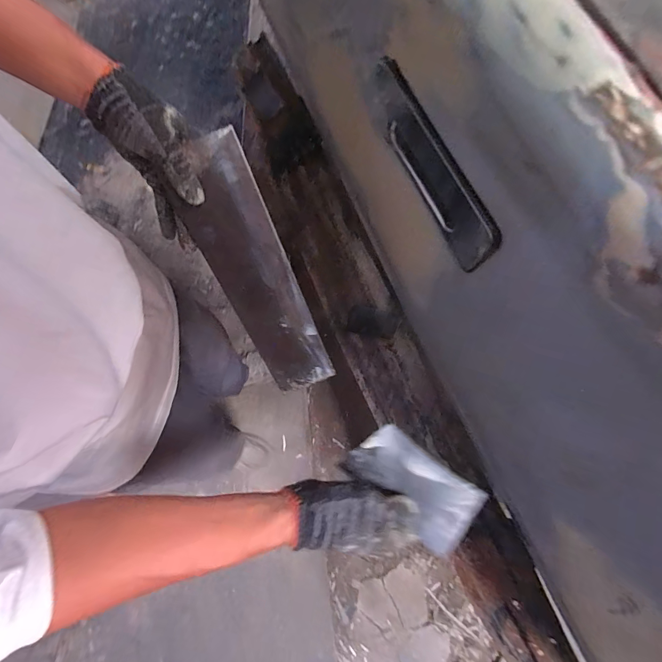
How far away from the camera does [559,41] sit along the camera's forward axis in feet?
0.640

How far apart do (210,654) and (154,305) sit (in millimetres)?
1206

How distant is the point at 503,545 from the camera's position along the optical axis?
601 mm

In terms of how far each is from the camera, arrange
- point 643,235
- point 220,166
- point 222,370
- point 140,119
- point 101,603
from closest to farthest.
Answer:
1. point 643,235
2. point 101,603
3. point 140,119
4. point 220,166
5. point 222,370

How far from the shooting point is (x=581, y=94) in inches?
7.44

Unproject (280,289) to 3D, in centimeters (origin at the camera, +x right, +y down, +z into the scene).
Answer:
(-6.5, -5.3, 47.1)

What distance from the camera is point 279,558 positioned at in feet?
3.894

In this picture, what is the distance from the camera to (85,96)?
1.060 feet

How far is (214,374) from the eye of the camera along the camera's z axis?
0.871m

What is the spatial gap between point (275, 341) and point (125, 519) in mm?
269

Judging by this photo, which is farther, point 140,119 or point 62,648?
point 62,648

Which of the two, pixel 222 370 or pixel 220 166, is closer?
pixel 220 166

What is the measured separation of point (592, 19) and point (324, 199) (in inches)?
30.39

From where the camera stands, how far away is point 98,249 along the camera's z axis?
1.123ft

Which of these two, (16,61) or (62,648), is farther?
(62,648)

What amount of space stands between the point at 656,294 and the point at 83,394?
17.10 inches

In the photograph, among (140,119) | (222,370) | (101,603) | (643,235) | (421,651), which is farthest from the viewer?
(421,651)

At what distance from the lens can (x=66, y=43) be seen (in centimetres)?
30.4

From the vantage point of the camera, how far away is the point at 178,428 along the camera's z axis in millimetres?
623

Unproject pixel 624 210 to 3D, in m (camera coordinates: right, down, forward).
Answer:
(0.148, -0.061, 0.184)

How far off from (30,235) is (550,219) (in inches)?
14.36

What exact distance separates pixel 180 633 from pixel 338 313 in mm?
1120

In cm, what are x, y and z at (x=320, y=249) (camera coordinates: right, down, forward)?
(-2.8, -21.3, 95.1)
